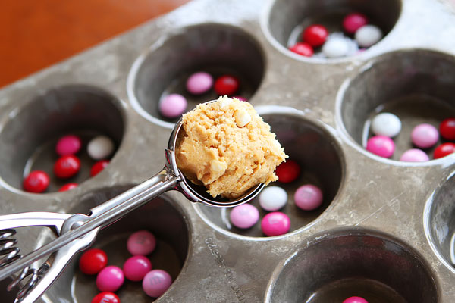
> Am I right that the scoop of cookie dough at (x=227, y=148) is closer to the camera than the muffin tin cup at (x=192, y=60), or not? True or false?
True
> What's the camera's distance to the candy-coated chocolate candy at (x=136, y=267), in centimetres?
34.6 cm
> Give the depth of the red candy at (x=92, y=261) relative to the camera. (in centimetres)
35.1 cm
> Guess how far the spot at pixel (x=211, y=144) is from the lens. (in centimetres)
30.9 cm
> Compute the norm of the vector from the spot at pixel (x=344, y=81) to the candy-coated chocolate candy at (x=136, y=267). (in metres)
0.132 m
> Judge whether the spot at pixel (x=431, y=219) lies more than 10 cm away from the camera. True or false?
True
